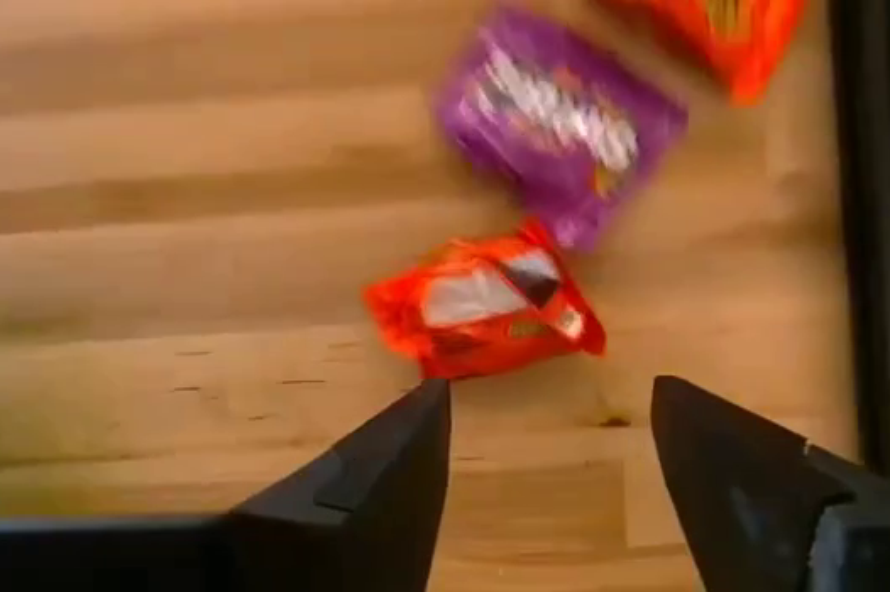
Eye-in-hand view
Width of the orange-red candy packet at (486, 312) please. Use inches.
1.8
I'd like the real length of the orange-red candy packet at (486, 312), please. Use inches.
2.6
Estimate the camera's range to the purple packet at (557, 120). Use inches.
7.5
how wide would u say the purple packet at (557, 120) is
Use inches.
3.0
